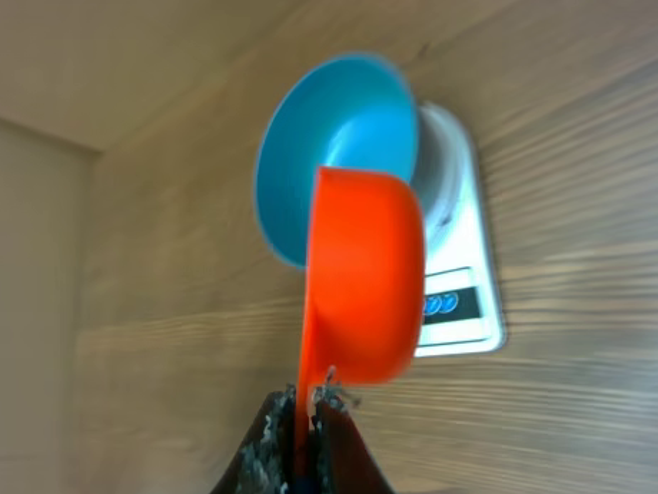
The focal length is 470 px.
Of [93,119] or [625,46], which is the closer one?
[625,46]

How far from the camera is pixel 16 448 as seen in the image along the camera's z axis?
2.727 feet

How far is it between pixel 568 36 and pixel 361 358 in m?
0.348

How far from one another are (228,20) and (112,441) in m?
0.661

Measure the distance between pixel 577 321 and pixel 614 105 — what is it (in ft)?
0.487

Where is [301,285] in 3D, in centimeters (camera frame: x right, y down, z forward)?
(-3.0, 4.1, 49.5)

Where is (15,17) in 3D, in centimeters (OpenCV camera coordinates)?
(-41.0, -29.9, 58.7)

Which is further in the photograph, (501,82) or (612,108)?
(501,82)

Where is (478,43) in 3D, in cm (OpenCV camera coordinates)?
(12.7, -17.3, 39.6)

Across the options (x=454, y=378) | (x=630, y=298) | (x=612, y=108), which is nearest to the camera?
(x=630, y=298)

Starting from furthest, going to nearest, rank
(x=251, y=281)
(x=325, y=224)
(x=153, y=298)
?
(x=153, y=298), (x=251, y=281), (x=325, y=224)

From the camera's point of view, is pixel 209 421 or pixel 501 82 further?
pixel 209 421

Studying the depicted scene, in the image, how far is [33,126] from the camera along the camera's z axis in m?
0.845

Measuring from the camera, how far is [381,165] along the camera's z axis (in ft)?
1.301

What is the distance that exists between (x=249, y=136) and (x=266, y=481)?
1.909 feet

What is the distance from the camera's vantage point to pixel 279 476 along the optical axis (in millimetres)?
61

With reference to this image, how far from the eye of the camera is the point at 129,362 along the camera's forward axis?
73.0 centimetres

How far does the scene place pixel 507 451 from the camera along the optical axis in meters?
0.329

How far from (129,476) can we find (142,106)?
1.964 feet

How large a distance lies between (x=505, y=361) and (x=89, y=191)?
93.7cm

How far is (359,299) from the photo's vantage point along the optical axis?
99 mm

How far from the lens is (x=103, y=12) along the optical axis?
1.922 ft

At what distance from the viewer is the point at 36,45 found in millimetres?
638
